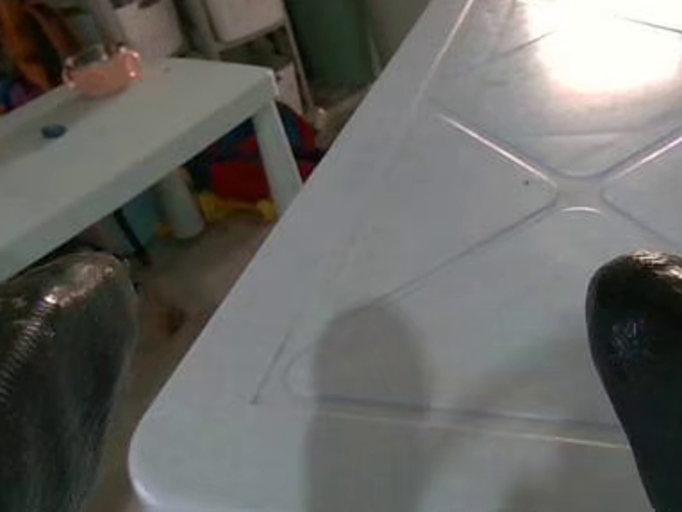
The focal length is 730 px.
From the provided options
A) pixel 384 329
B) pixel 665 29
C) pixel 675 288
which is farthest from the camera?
pixel 665 29

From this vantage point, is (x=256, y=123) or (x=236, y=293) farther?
(x=256, y=123)

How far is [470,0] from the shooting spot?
422mm

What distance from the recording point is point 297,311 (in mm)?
202

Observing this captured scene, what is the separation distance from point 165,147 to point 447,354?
972 millimetres

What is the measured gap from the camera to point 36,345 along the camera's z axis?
0.237ft

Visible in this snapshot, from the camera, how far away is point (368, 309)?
19.6cm

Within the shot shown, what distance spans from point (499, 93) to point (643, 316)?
0.666ft

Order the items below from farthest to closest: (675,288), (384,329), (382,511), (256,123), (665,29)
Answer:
(256,123) > (665,29) > (384,329) > (382,511) > (675,288)

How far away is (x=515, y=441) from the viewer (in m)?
0.151

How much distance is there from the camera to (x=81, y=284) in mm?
87

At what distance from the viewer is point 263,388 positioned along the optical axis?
0.176 m

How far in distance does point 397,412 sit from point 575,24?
23.4 cm

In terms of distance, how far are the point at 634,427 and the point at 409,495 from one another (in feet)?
0.206

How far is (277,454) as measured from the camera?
0.163 m

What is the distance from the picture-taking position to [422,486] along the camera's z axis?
0.147 m

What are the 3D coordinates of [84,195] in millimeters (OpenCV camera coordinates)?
(-356, -84, 1002)

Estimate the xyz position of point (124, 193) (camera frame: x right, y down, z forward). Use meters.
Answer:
(-0.314, -0.091, 1.046)

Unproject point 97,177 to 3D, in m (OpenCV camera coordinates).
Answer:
(-0.352, -0.114, 1.043)

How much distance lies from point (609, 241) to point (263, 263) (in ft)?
0.338

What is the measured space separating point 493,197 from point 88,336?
0.150 metres

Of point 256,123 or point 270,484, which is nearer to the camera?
point 270,484

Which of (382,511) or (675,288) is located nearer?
(675,288)
